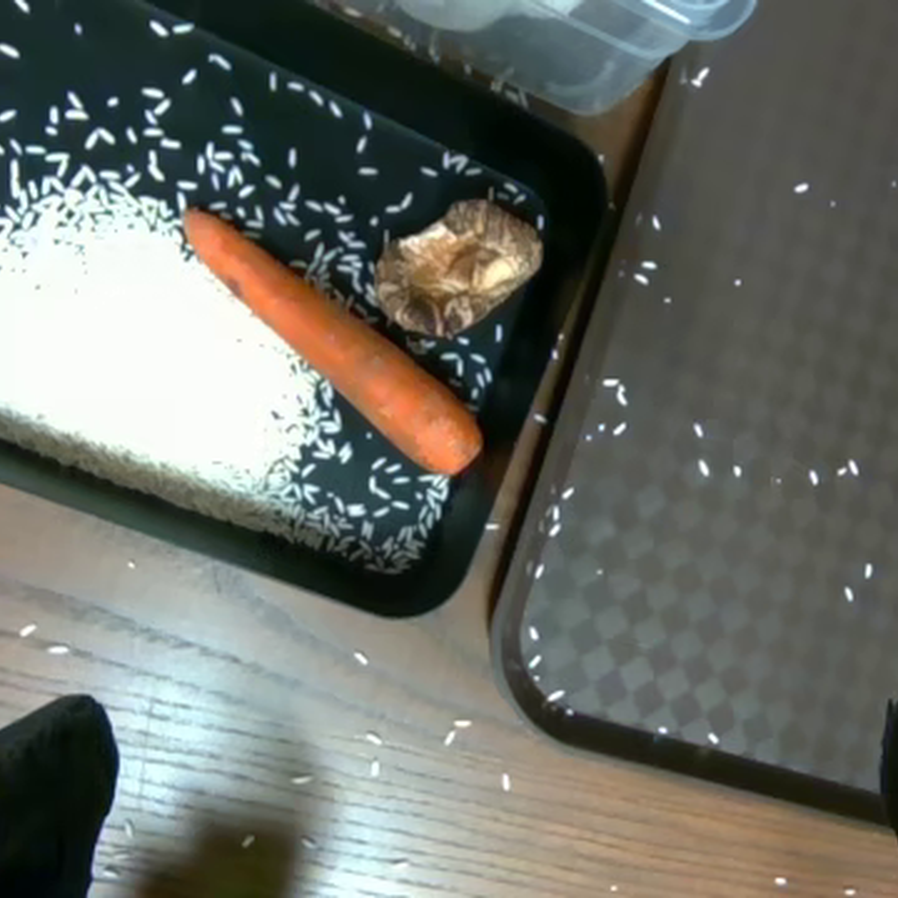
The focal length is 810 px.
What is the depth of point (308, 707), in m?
0.31
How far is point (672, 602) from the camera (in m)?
0.34
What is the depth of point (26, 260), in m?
0.29
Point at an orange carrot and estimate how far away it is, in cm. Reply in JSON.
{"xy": [407, 402], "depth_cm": 29.3}
